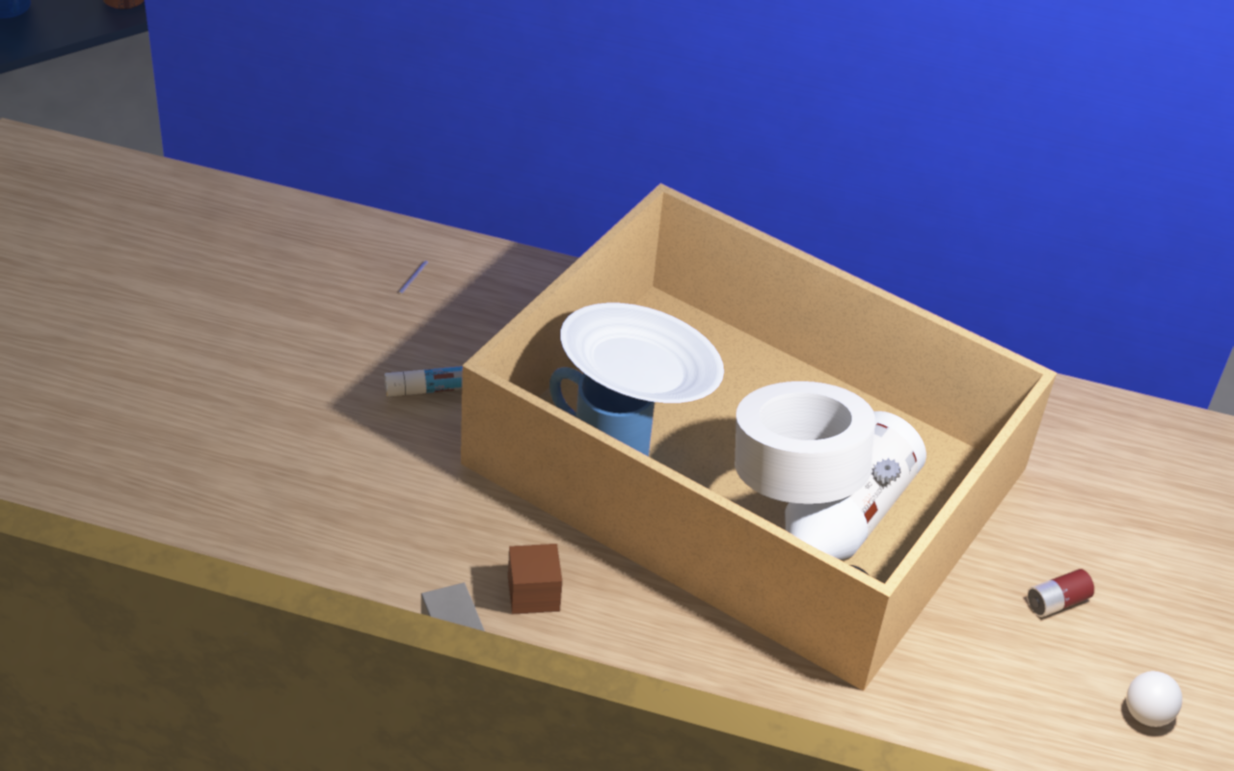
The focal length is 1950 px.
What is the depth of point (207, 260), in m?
1.847
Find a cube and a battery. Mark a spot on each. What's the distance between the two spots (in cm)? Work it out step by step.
Cube: pixel (534, 578), depth ≈ 155.4 cm
Battery: pixel (1060, 592), depth ≈ 160.1 cm
Gap across the image ≈ 43.1 cm
Depth gap = 160.1 - 155.4 = 4.7 cm
Distance = √(gap across the image² + depth gap²) = √(43.1² + 4.7²) = 43.4 cm
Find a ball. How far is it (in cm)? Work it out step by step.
Location: (1154, 699)
Edge pixels: (1134, 679), (1174, 718)
Size in the image = √((1174 - 1134)² + (718 - 679)²) = 56 px
Actual size ≈ 4.2 cm
Depth = focal length · actual size / size in the image = 1950 · 4.2 / 56 = 146.2 cm
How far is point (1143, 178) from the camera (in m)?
2.050
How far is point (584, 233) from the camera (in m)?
2.320
